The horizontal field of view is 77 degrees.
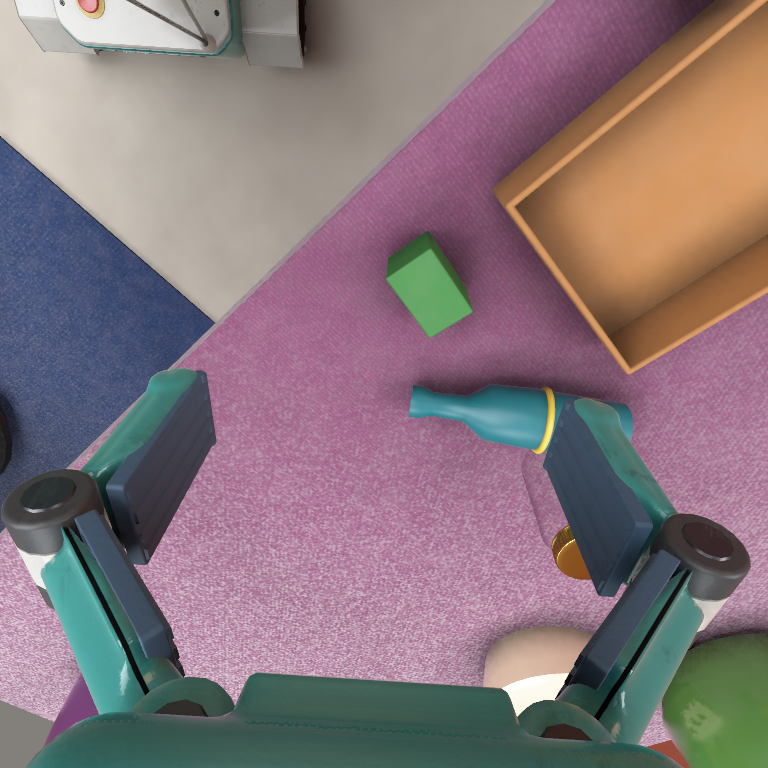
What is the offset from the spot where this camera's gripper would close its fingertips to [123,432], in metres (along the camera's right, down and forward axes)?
(-0.057, 0.001, -0.032)

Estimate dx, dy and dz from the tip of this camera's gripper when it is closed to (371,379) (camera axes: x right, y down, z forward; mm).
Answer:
(-12, -14, 319)

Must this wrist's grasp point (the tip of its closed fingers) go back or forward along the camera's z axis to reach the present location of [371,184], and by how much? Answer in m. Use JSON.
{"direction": "forward", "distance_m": 0.226}

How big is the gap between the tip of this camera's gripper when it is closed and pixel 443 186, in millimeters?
279

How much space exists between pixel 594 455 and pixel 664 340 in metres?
0.308

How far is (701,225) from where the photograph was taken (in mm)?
365

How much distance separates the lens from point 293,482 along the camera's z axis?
53.0 centimetres

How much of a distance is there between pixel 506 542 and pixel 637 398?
9.03 inches

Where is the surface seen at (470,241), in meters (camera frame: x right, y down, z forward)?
(0.069, -0.114, 0.383)

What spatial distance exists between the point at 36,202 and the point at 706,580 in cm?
149.7

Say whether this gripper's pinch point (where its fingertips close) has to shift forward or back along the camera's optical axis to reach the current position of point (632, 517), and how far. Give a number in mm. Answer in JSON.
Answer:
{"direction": "back", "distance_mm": 41}

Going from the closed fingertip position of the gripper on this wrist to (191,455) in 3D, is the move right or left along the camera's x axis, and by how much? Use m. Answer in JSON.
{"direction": "left", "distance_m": 0.049}

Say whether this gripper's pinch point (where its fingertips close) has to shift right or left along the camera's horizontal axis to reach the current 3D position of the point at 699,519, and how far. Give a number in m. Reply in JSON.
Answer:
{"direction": "right", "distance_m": 0.062}

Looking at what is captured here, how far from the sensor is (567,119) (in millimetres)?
335

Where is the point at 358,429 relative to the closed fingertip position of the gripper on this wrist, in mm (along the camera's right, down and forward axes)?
(-26, 37, 351)

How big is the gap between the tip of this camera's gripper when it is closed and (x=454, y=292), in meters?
0.236

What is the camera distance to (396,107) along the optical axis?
3.430ft

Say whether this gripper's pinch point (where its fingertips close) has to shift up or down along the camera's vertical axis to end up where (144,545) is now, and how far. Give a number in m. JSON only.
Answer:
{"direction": "down", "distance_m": 0.025}

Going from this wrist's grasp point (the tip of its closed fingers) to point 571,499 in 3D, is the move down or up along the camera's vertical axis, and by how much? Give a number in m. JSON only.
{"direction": "down", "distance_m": 0.020}

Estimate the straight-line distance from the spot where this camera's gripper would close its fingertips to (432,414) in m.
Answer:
0.302
